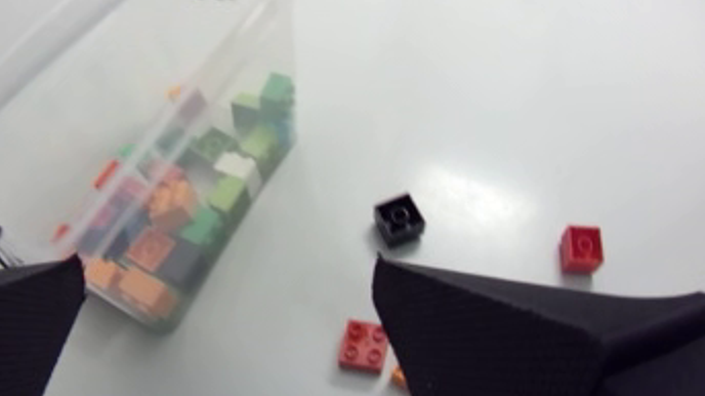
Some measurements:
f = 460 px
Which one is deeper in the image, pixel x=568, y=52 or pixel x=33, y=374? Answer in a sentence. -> Ranking pixel x=33, y=374 and pixel x=568, y=52 by depth, the farther comes out as pixel x=568, y=52.
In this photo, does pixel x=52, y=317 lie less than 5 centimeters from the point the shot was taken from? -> no
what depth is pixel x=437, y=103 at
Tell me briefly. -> The camera depth at pixel x=437, y=103 is 45.7 centimeters.
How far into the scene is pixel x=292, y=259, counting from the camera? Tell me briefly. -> Pixel x=292, y=259 appears at a camera distance of 37.0 centimeters.
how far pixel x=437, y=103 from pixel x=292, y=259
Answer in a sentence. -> Measured point to point, pixel x=437, y=103 and pixel x=292, y=259 are 21.4 centimeters apart.
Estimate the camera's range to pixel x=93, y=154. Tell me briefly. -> From the lens, pixel x=93, y=154 is about 36.7 centimeters away.
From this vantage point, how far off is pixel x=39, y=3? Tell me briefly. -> The camera sees pixel x=39, y=3 at a depth of 49.3 centimeters.
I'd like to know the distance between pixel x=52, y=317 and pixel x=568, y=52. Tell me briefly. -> The straight-line distance between pixel x=52, y=317 and pixel x=568, y=52 is 56.1 centimeters.
